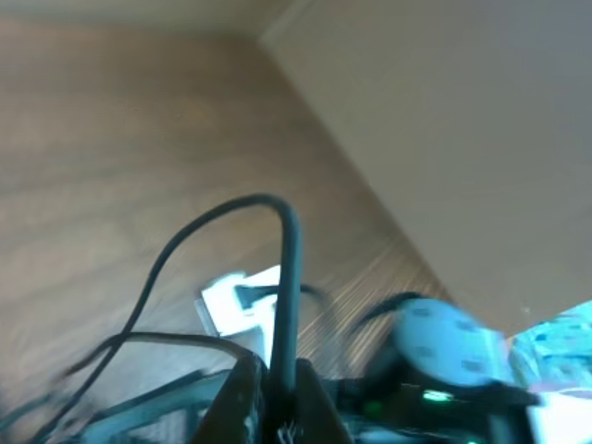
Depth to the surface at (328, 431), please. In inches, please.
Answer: 2.5 inches.
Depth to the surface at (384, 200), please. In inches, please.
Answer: 37.9 inches.
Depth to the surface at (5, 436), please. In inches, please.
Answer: 12.5 inches.
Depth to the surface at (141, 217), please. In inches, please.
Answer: 19.9 inches.
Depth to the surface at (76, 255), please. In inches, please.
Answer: 16.9 inches.
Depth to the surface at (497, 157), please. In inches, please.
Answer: 33.0 inches.
